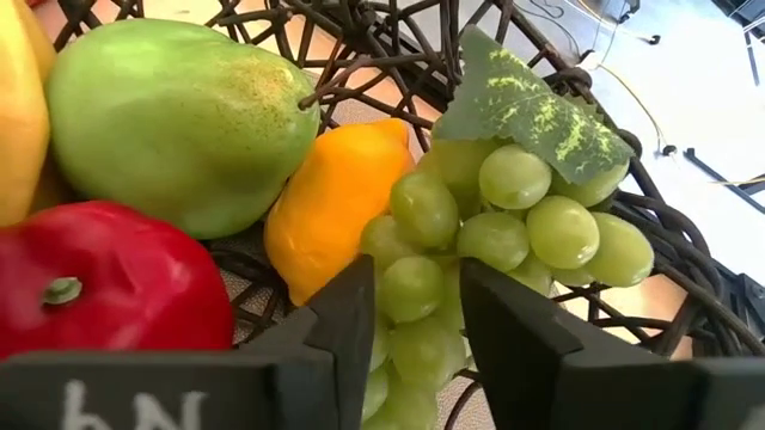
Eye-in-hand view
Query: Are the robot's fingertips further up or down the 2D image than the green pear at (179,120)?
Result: Down.
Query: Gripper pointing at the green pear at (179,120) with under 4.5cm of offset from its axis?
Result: Nope.
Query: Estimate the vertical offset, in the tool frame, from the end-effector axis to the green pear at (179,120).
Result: Up 43mm.
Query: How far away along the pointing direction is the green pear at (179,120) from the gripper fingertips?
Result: About 13mm.
